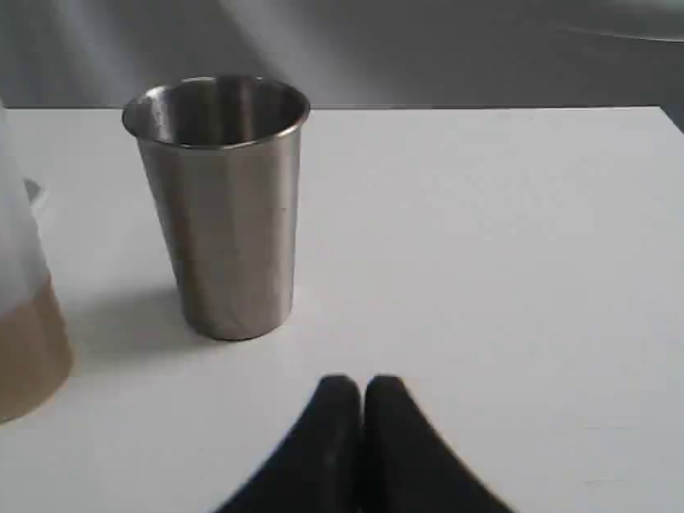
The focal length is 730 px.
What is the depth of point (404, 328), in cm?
41.7
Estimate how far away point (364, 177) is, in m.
0.572
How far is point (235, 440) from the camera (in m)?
0.342
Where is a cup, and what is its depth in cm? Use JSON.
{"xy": [211, 124], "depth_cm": 39.6}
